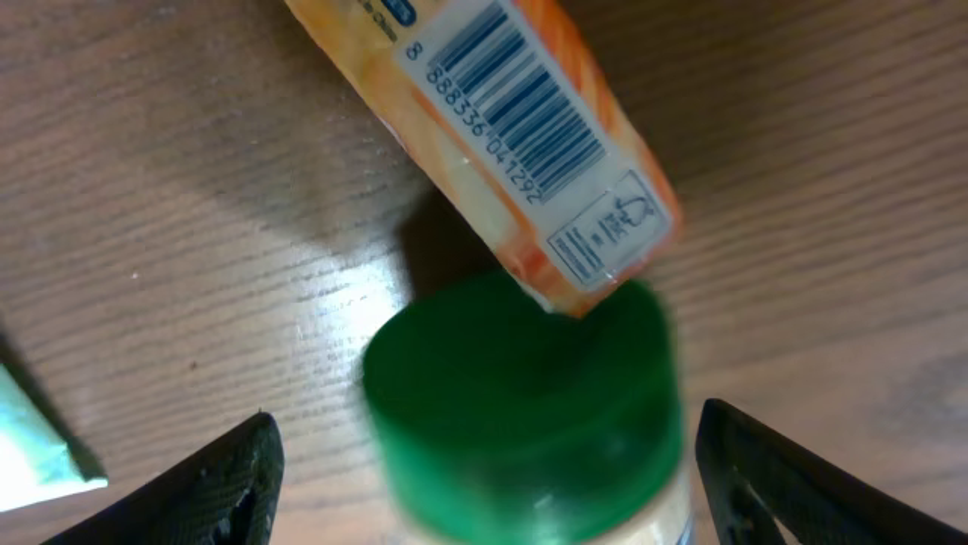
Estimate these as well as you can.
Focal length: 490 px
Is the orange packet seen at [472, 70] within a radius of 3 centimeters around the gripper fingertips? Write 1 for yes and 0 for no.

0

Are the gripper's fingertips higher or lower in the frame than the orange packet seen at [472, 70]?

lower

